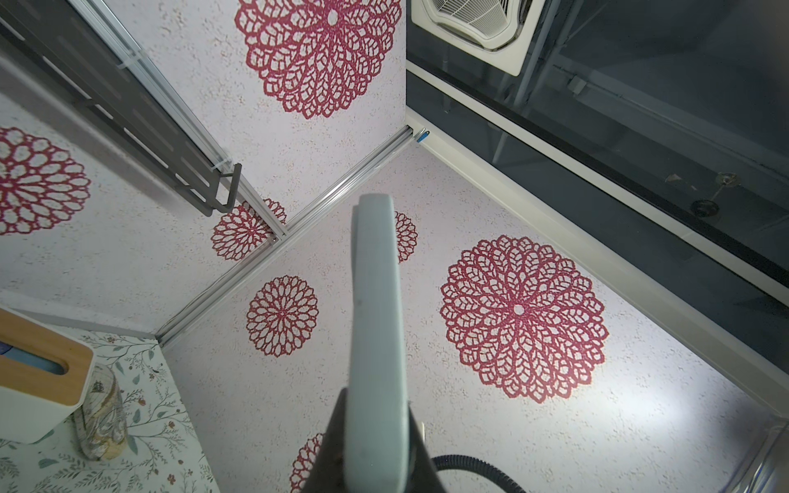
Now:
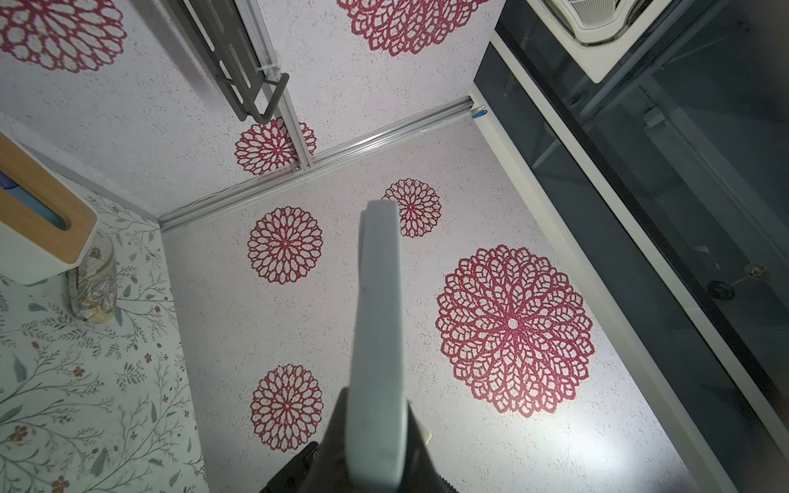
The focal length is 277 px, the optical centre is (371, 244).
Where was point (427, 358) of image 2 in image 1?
[450, 374]
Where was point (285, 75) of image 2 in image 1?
[238, 165]
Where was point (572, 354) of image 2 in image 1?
[585, 317]
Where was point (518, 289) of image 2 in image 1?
[511, 274]
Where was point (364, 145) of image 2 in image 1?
[329, 198]
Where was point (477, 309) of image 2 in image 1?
[481, 308]
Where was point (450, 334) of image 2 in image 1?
[464, 342]
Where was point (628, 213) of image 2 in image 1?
[591, 171]
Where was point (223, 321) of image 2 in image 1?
[241, 413]
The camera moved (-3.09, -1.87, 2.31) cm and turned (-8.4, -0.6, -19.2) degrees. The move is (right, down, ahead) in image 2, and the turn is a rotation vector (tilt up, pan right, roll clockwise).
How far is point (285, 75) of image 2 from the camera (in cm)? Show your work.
In image 1: (238, 165)
Lens distortion: small, but non-square pixels can throw off triangulation
Depth by eye ≈ 50.1 cm
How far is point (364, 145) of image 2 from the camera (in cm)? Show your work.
In image 1: (329, 198)
Lens distortion: small
Without the rotation = (329, 198) rotated by (8.4, 0.6, 19.2) degrees = (355, 144)
Parallax in x = 355 - 364 = -9 px, too small to triangulate
Depth by eye ≈ 81.1 cm
